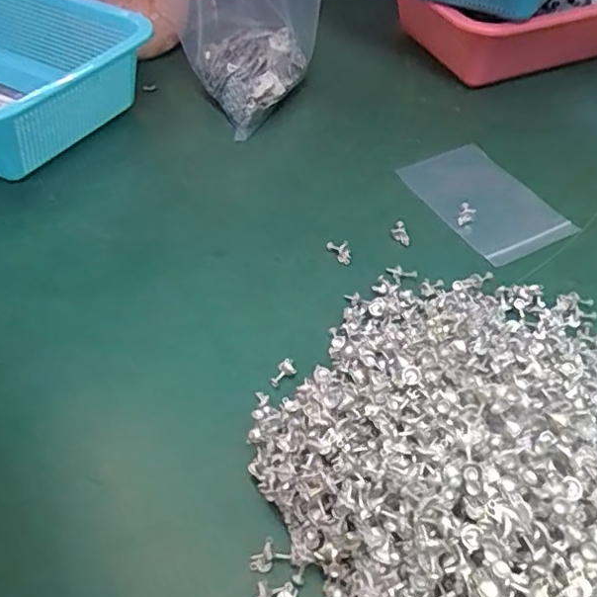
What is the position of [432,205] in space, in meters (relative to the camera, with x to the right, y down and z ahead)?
(0.101, -0.071, 0.446)

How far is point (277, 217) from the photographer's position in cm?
43.1

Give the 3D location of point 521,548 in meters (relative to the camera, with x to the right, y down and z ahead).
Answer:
(0.083, 0.093, 0.222)

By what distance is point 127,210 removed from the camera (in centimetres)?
43.8

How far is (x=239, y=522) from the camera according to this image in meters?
0.289

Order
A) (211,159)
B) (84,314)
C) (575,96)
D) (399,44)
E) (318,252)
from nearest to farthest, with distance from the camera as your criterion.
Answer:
(84,314) → (318,252) → (211,159) → (575,96) → (399,44)

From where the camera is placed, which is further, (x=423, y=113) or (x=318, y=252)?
(x=423, y=113)

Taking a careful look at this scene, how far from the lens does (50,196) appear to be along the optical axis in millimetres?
447

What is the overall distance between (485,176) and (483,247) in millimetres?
80

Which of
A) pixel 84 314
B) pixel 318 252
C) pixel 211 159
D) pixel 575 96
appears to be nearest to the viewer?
pixel 84 314

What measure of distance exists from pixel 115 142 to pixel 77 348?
20.6 cm

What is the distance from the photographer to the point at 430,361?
283 millimetres

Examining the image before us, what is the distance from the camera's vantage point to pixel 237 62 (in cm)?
49.9

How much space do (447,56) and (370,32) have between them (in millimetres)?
91

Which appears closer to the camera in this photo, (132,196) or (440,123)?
(132,196)

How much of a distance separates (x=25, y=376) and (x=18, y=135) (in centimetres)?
17.8

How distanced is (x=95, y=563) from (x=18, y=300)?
176 millimetres

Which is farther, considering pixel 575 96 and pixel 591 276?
pixel 575 96

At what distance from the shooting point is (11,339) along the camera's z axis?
358mm

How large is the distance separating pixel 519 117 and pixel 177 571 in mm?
453

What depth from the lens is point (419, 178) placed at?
46.2 centimetres

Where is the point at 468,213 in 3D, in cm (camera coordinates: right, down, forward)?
(12.4, -6.3, 42.9)

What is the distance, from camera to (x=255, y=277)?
39.1cm
